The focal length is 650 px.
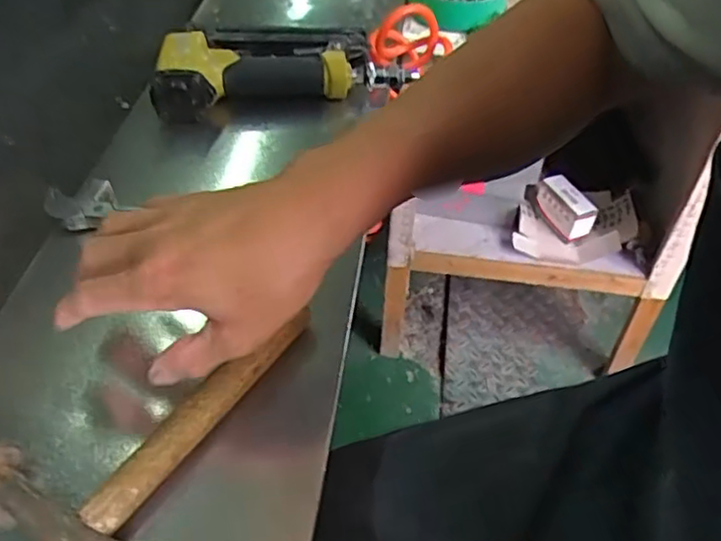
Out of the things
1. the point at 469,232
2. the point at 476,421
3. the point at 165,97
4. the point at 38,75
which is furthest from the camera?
the point at 469,232

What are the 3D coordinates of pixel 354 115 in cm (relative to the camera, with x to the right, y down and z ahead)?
(-0.6, -14.5, 60.5)

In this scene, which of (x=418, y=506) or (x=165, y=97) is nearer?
(x=418, y=506)

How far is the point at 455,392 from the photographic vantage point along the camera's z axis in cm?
120.1

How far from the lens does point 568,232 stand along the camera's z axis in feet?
3.498

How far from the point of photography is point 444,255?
1.033 meters

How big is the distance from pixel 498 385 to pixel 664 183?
0.460 m

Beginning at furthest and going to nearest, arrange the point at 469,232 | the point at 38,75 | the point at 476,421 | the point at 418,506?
1. the point at 469,232
2. the point at 38,75
3. the point at 476,421
4. the point at 418,506

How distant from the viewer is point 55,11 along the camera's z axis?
75.7 cm

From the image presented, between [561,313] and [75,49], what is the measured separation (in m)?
1.010

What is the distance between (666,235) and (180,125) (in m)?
0.757

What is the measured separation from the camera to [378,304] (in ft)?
4.087

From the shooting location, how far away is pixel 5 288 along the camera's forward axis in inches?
18.22

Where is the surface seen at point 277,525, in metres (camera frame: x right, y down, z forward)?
(-0.051, 0.156, 0.396)

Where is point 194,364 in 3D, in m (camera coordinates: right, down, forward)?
(-0.088, 0.049, 0.341)

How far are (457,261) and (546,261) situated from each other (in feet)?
0.459

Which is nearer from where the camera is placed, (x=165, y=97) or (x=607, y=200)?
(x=165, y=97)

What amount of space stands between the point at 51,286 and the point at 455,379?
88.9 cm

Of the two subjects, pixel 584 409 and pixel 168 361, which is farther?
pixel 584 409

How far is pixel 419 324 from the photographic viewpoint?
4.291ft

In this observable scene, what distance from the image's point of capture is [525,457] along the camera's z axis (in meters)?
0.394

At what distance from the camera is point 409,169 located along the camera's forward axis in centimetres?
32.9

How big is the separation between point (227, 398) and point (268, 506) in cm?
8.6
